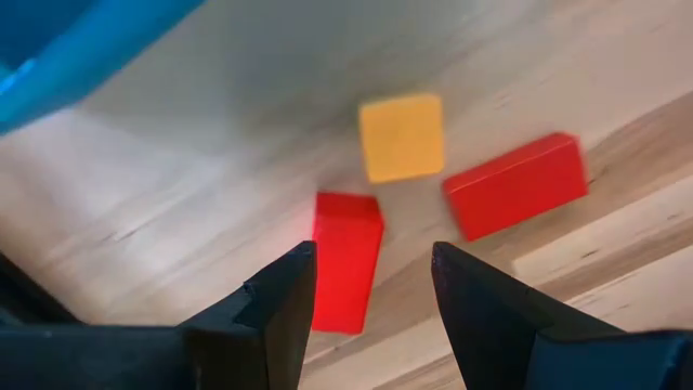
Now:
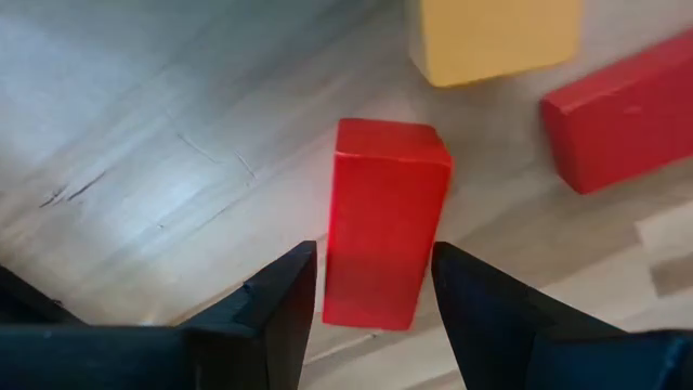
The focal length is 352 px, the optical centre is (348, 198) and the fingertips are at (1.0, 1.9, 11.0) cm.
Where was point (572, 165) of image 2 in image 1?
[461, 223]
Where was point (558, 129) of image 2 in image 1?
[451, 201]
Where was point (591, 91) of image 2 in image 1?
[468, 180]
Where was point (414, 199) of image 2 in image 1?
[362, 245]
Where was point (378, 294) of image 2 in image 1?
[343, 306]
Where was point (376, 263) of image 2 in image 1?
[341, 285]
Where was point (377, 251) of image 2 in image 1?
[341, 277]
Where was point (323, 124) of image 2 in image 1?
[304, 195]
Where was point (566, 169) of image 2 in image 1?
[459, 226]
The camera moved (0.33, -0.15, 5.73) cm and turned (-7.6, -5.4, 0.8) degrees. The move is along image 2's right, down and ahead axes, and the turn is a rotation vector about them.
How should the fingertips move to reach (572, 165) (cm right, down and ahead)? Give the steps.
In image 1: (461, 223)
Lens distortion: small
With the camera's turn undone = (461, 223) rotated by (7.6, 5.4, -0.8) degrees = (499, 174)
Parallax in x = 499 - 572 = -73 px
Pixels from centre = 499 - 348 = 151 px
Depth = (focal length * move right - pixels from centre * move ahead) / parallax = (352 * 0.33 - 151 * 5.73) / (-73) = (116.16 - 865.23) / (-73) = -749.07 / (-73) = 10.3 cm
Right of the camera = (x - centre x) * depth / focal length = (572 - 348) * 10.3 / 352 = 6.6 cm
Down from the camera = (y - centre y) * depth / focal length = (165 - 198) * 10.3 / 352 = -1.0 cm
Offset = (right, down, depth) - fingertips = (6.6, -1.0, 10.3) - (1.0, 1.9, 11.0) = (5.6, -2.9, -0.7) cm
Would closing now pinch that exact spot? no
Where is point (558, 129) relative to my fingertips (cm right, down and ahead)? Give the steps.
In image 1: (451, 201)
Lens distortion: small
With the camera's turn undone = (451, 201) rotated by (7.6, 5.4, -0.8) degrees = (489, 152)
Parallax in x = 489 - 558 = -69 px
Pixels from centre = 489 - 348 = 141 px
Depth = (focal length * move right - pixels from centre * move ahead) / parallax = (352 * 0.33 - 141 * 5.73) / (-69) = (116.16 - 807.93) / (-69) = -691.77 / (-69) = 10.0 cm
Right of the camera = (x - centre x) * depth / focal length = (558 - 348) * 10.0 / 352 = 6.0 cm
Down from the camera = (y - centre y) * depth / focal length = (129 - 198) * 10.0 / 352 = -2.0 cm
Offset = (right, down, depth) - fingertips = (6.0, -2.0, 10.0) - (1.0, 1.9, 11.0) = (5.0, -3.9, -1.0) cm
Would closing now pinch that exact spot? no
